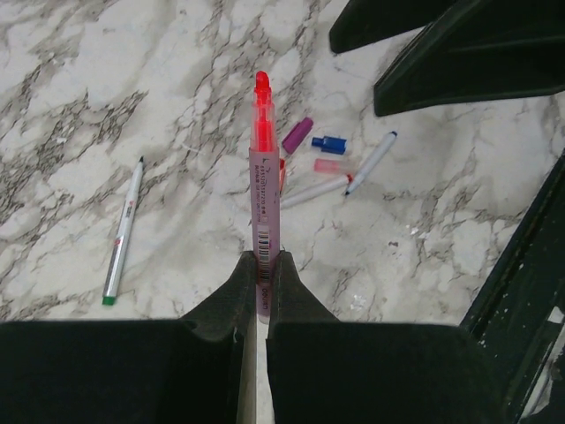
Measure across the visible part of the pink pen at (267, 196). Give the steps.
Physical size ~ 1.0 cm
Edges: (251, 197), (278, 196)
Apparent size = sqrt((278 - 251)**2 + (197 - 196)**2) = 27 px
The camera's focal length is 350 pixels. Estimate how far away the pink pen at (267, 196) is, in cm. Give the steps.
Distance from the camera = focal length * physical size / apparent size = 350 * 1.0 / 27 = 13.0 cm
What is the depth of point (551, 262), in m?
0.344
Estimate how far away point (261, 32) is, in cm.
37.4
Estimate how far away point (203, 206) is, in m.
0.321
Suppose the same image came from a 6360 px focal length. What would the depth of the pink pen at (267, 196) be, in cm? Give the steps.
Distance from the camera = focal length * physical size / apparent size = 6360 * 1.0 / 27 = 235.6 cm
